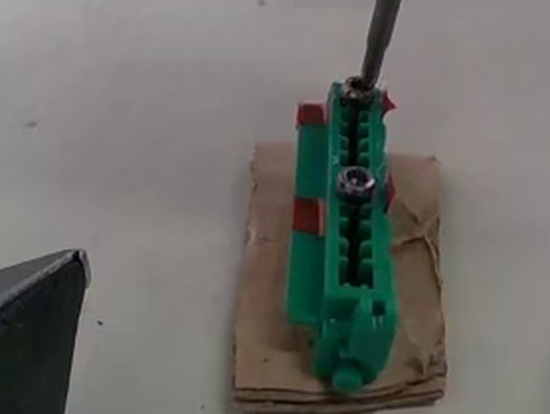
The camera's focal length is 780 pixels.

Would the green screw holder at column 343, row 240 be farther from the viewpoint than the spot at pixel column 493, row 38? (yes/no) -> no
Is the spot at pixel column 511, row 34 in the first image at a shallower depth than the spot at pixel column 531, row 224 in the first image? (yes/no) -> no
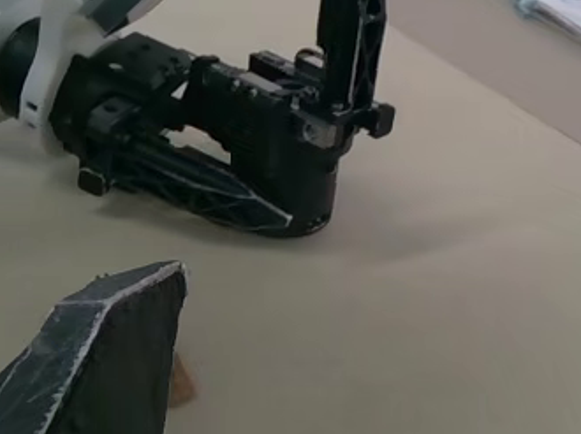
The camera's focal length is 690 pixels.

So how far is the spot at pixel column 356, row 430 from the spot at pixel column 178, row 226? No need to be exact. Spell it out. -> twelve centimetres
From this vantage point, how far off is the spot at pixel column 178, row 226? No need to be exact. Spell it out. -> thirty centimetres
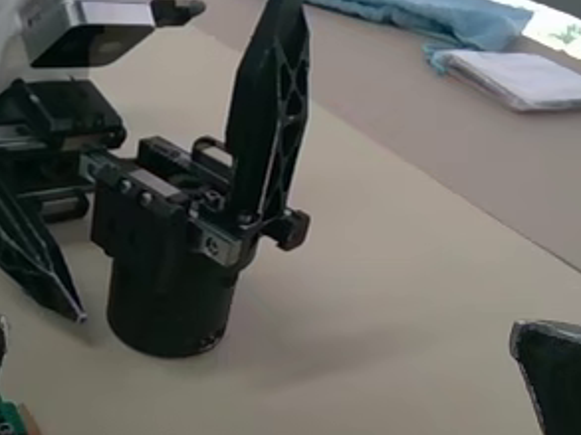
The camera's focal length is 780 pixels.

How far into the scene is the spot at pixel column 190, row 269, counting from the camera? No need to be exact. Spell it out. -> twenty-six centimetres
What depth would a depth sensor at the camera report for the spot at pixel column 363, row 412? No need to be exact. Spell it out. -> twenty-eight centimetres
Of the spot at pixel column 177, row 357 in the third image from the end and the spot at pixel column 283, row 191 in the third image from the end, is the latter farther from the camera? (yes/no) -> yes
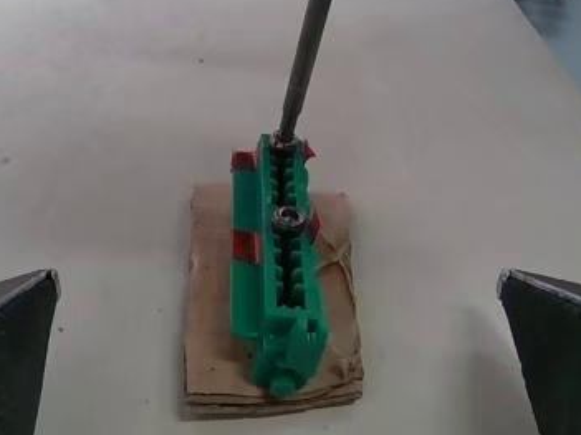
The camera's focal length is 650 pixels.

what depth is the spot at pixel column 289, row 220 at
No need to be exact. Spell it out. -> ten centimetres
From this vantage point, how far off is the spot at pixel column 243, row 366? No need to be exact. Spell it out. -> ten centimetres
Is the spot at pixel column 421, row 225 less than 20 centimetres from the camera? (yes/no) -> yes
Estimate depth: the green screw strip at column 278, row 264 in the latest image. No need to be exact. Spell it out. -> ten centimetres
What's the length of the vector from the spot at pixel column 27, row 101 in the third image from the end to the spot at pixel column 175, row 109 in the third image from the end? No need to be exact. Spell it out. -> six centimetres
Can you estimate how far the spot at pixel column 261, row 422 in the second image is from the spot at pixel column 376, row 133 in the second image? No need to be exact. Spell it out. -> twelve centimetres
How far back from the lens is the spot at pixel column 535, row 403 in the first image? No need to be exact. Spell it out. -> ten centimetres
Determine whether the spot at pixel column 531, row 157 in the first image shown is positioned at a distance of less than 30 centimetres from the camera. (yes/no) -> yes
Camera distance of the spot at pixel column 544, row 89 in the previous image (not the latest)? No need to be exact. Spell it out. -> sixty-five centimetres
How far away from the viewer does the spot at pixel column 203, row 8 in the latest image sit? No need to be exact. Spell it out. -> nineteen centimetres
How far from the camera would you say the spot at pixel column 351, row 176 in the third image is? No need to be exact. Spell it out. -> forty-six centimetres
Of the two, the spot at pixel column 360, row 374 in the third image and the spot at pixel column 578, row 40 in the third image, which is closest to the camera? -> the spot at pixel column 360, row 374 in the third image
